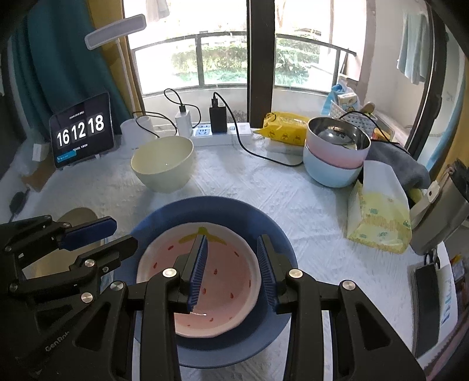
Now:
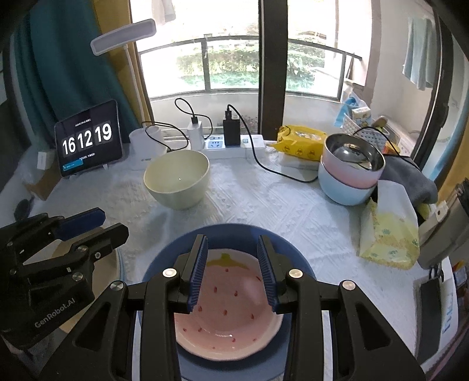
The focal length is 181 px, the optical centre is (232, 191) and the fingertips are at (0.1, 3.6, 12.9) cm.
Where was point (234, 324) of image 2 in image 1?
[212, 303]
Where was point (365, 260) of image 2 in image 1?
[354, 242]
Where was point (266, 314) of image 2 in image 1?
[245, 292]
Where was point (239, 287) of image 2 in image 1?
[217, 264]
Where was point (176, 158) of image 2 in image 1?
[163, 143]
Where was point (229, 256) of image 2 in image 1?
[206, 230]
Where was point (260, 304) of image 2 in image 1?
[239, 281]
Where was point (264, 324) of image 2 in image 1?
[241, 302]
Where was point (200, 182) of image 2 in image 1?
[184, 163]
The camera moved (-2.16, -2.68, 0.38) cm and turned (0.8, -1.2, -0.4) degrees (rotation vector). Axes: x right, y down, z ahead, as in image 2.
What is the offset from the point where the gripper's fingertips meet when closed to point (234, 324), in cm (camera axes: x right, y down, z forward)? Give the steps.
Same point in image 1: (212, 303)
Lens distortion: too large to triangulate
Depth ≈ 17.0 cm
Right of the camera ≈ 0.3 cm
Down from the camera ≈ 15.6 cm
From the fingertips = (right, down, depth) - fingertips = (0.3, 15.6, 17.0) - (0.1, 3.6, 12.9) = (0.2, 12.0, 4.1) cm
Is that point where the fingertips would close? no
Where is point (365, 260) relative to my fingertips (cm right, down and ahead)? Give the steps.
Same point in image 1: (354, 242)
Lens distortion: too large to triangulate
Depth ≈ 21.3 cm
Right of the camera ≈ 21.3 cm
Down from the camera ≈ 11.0 cm
From the fingertips = (right, down, depth) - fingertips = (21.3, 11.0, 21.3) - (0.1, 3.6, 12.9) = (21.2, 7.4, 8.4) cm
Is that point where the fingertips would close? no
